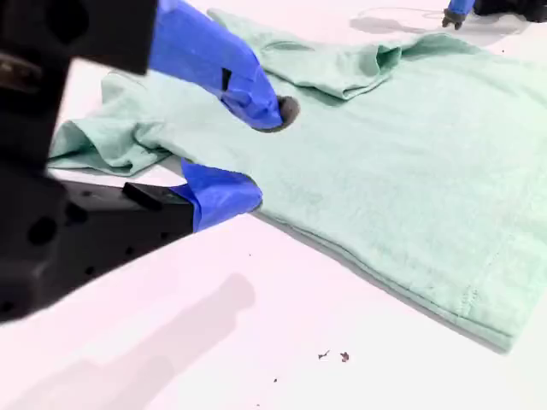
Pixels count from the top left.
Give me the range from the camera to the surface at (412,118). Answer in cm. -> 35.3 centimeters
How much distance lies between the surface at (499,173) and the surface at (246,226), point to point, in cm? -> 22.6 centimeters
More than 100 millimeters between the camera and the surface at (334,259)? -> yes
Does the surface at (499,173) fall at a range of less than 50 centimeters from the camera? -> yes
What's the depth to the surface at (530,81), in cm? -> 37.7 centimeters
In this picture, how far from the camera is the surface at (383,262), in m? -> 0.248 meters
